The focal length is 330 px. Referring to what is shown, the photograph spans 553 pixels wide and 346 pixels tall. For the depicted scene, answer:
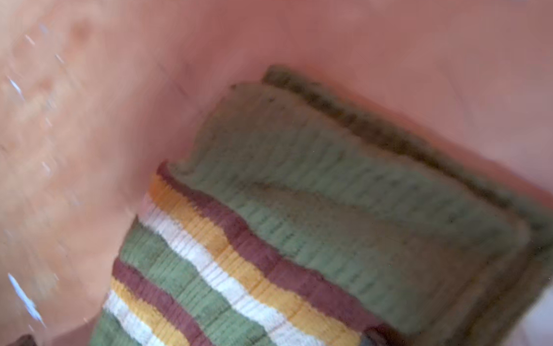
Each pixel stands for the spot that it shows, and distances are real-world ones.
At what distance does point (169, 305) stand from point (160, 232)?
0.085ft

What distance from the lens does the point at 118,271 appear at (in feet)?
0.40

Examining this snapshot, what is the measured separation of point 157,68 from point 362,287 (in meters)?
0.09

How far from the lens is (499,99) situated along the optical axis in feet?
0.29

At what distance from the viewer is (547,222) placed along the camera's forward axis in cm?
9.0

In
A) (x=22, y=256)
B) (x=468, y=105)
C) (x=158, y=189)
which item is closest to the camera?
(x=468, y=105)

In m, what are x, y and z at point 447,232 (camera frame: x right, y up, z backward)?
(0.040, -0.013, -0.094)

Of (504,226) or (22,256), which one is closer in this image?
(504,226)

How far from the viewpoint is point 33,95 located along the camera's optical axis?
0.403 feet

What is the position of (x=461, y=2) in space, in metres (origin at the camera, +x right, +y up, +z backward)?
(0.040, 0.036, -0.085)

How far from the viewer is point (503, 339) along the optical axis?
96 mm

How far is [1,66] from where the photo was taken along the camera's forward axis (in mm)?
124

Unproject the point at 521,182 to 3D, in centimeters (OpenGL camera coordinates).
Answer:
(5.4, -0.2, -9.1)

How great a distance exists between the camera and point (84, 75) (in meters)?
0.11

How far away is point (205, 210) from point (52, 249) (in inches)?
3.57

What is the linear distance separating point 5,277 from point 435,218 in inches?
7.85

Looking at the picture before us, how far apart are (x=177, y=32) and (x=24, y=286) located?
0.488 ft

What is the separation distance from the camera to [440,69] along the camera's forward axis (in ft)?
0.29

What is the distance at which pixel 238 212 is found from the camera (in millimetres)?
104

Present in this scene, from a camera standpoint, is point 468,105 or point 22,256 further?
point 22,256

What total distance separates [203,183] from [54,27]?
0.281ft

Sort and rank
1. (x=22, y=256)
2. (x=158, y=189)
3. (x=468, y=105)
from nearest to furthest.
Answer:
(x=468, y=105) → (x=158, y=189) → (x=22, y=256)

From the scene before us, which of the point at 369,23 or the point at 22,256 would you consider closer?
the point at 369,23
